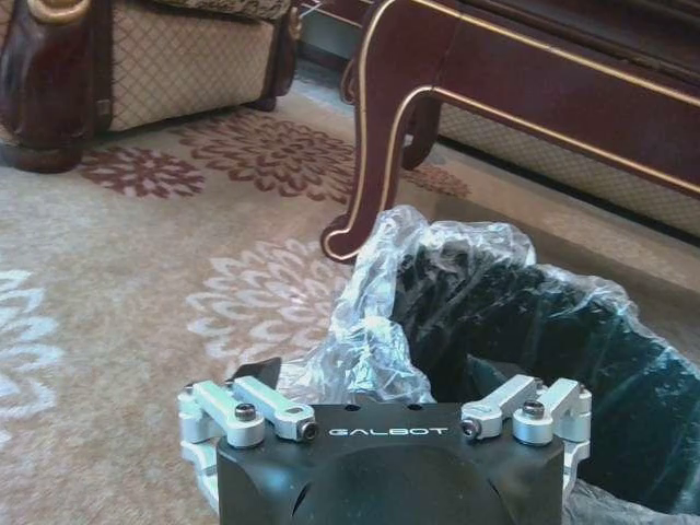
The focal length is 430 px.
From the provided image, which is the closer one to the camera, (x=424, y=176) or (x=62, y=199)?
(x=62, y=199)

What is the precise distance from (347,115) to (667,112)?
1339 millimetres

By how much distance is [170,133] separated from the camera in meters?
0.999

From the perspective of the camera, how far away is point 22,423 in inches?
14.50

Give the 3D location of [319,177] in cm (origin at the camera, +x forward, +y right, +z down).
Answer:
(106.6, -7.8, -22.5)

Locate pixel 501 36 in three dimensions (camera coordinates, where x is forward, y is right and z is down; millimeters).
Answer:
(543, 191, -295)

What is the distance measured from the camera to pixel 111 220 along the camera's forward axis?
65.2 centimetres

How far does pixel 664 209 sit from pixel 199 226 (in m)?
1.718

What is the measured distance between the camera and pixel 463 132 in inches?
68.02

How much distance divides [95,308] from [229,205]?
0.359m

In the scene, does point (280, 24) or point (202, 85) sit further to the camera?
point (280, 24)

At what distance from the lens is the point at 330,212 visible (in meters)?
0.921

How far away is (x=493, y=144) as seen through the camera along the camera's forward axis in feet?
5.610

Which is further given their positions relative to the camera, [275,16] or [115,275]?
[275,16]

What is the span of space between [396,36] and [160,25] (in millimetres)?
492

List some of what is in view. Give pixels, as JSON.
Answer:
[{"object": "plastic liner", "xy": [372, 329]}]

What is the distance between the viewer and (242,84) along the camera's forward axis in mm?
1180

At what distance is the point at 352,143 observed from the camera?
1408mm
